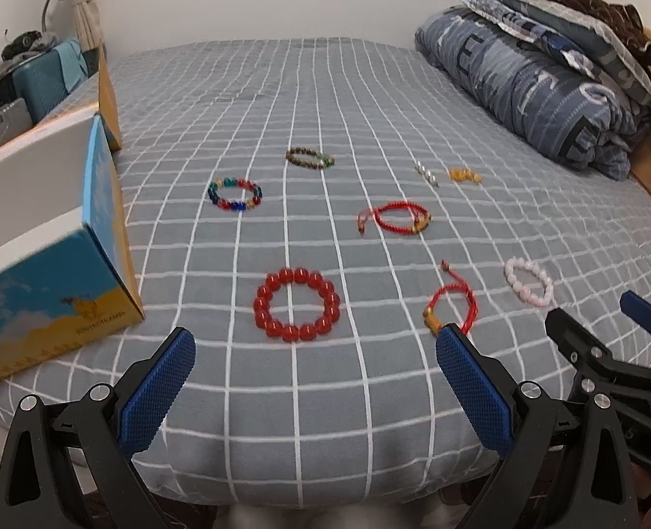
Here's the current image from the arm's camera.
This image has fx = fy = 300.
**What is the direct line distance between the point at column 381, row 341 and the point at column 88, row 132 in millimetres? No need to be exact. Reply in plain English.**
Somewhere around 396 millimeters.

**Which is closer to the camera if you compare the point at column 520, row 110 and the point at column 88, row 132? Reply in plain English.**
It's the point at column 88, row 132.

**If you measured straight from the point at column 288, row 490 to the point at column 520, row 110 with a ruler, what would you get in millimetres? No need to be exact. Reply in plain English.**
I get 846 millimeters.

